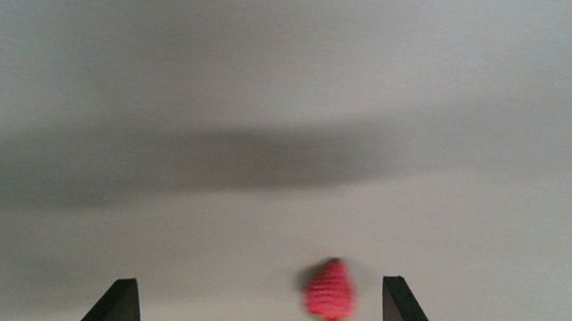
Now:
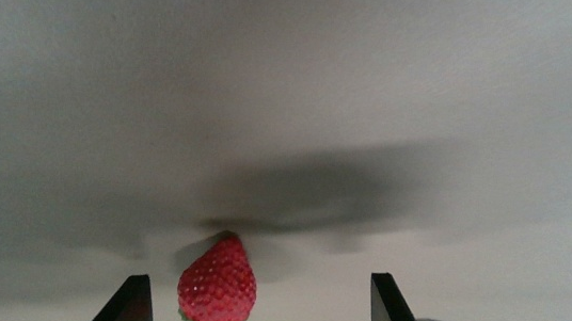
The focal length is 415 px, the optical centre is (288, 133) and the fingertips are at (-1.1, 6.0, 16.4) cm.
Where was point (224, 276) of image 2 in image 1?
[334, 284]
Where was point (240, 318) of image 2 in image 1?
[347, 312]
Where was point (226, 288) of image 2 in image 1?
[336, 292]
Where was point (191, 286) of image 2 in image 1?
[313, 291]
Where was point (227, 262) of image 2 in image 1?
[335, 275]
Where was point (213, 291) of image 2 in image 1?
[328, 294]
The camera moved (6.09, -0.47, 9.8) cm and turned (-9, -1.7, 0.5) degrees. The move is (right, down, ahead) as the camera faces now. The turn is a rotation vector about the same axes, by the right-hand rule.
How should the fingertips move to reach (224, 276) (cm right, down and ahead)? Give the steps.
In image 1: (334, 284)
Lens distortion: small
With the camera's turn undone = (334, 284) rotated by (9, 1.7, -0.5) degrees = (345, 214)
Shift in x = 345 - 224 = 121 px
Pixels from centre = 345 - 288 = 57 px
Depth = (focal length · move right - pixels from centre · move ahead) / shift = (415 · 6.09 - 57 · 9.8) / 121 = (2527.35 - 558.6) / 121 = 1968.75 / 121 = 16.3 cm
Right of the camera = (x - centre x) · depth / focal length = (224 - 288) · 16.3 / 415 = -2.5 cm
Down from the camera = (y - centre y) · depth / focal length = (276 - 133) · 16.3 / 415 = 5.6 cm
Offset = (right, down, depth) - fingertips = (-2.5, 5.6, 16.3) - (-1.1, 6.0, 16.4) = (-1.4, -0.4, -0.1) cm
If I closed now, would that point be between the fingertips? yes
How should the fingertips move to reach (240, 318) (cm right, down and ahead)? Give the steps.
In image 1: (347, 312)
Lens distortion: small
With the camera's turn undone = (347, 312) rotated by (9, 1.7, -0.5) degrees = (357, 239)
Shift in x = 357 - 240 = 117 px
Pixels from centre = 357 - 288 = 69 px
Depth = (focal length · move right - pixels from centre · move ahead) / shift = (415 · 6.09 - 69 · 9.8) / 117 = (2527.35 - 676.2) / 117 = 1851.15 / 117 = 15.8 cm
Right of the camera = (x - centre x) · depth / focal length = (240 - 288) · 15.8 / 415 = -1.8 cm
Down from the camera = (y - centre y) · depth / focal length = (318 - 133) · 15.8 / 415 = 7.0 cm
Offset = (right, down, depth) - fingertips = (-1.8, 7.0, 15.8) - (-1.1, 6.0, 16.4) = (-0.7, 1.0, -0.6) cm
If I closed now, would that point be between the fingertips? maybe
